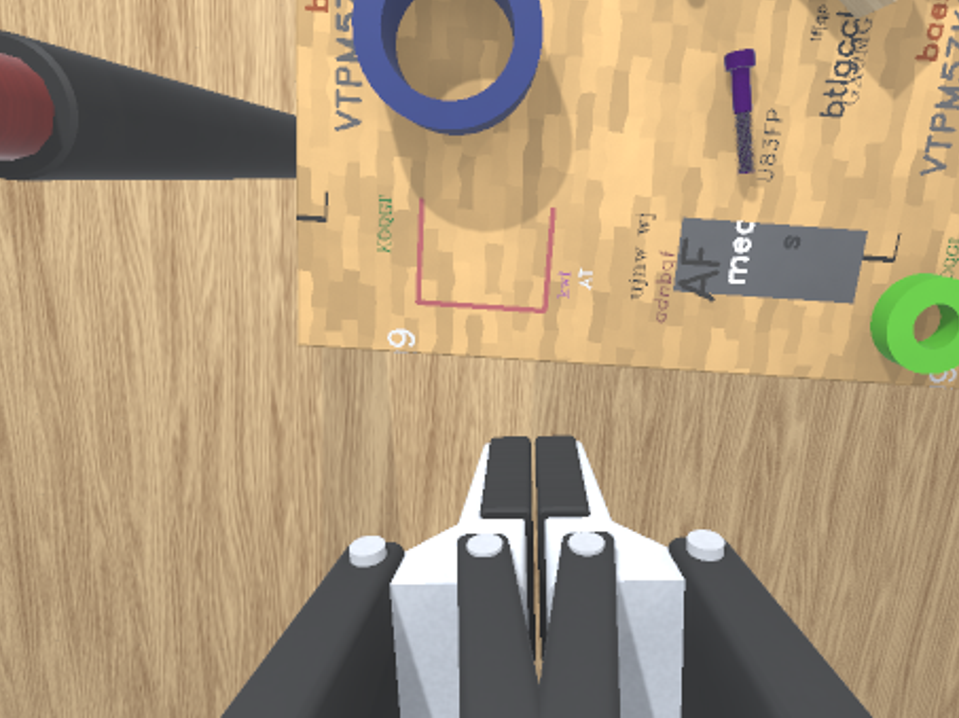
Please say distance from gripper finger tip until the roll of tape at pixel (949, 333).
About 16.8 inches.
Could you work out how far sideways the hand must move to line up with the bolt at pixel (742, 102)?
Right 5.3 inches.
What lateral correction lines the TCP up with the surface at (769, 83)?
Right 6.2 inches.
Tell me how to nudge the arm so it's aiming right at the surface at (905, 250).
Right 10.3 inches / up 0.7 inches.
